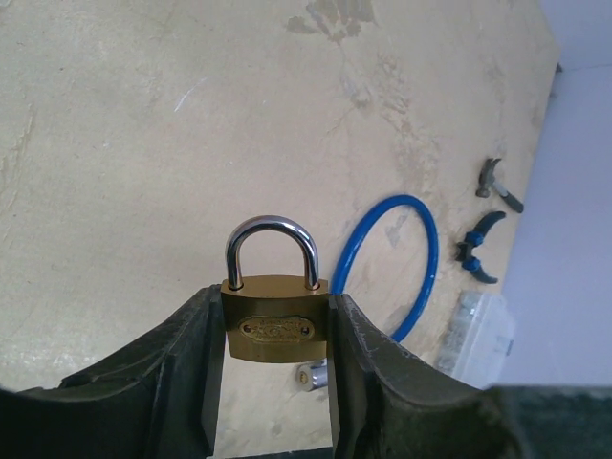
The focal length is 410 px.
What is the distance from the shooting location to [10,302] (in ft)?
0.758

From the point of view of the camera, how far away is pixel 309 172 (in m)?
0.376

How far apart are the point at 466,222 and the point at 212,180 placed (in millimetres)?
417

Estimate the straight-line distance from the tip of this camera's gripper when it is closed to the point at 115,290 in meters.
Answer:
0.171

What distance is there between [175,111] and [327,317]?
0.211 metres

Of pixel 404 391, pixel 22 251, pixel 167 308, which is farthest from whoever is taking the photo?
pixel 167 308

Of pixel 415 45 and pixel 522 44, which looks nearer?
pixel 415 45

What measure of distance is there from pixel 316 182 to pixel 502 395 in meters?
0.356

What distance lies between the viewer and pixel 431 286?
0.534m

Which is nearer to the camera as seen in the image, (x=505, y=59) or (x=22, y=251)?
(x=22, y=251)

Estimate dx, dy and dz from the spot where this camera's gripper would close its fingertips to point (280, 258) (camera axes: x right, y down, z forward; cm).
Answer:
(-1.2, 0.0, 21.7)

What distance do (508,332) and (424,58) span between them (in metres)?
0.438

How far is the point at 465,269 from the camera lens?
1.976 feet

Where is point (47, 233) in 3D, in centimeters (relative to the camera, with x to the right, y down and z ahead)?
(-15.4, 0.3, 24.0)

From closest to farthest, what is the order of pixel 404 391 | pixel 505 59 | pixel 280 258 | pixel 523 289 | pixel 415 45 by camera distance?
pixel 404 391 < pixel 280 258 < pixel 415 45 < pixel 505 59 < pixel 523 289

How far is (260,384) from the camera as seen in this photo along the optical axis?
0.370 m

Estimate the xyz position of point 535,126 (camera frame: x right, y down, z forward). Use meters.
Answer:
(0.404, -0.181, 0.728)

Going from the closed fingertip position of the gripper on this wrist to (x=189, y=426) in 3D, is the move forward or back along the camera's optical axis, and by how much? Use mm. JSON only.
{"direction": "back", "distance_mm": 63}

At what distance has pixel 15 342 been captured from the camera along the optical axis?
236 millimetres

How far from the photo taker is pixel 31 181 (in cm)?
23.1

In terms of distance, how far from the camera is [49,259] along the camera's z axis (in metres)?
0.242

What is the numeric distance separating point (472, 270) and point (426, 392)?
57.8cm

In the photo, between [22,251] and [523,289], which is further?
[523,289]

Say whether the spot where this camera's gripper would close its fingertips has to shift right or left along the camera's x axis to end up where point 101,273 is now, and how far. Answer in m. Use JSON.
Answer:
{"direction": "left", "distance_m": 0.123}

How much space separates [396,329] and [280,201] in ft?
0.817

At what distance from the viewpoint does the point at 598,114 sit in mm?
746

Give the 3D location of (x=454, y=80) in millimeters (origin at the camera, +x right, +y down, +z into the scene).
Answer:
(189, -189, 526)
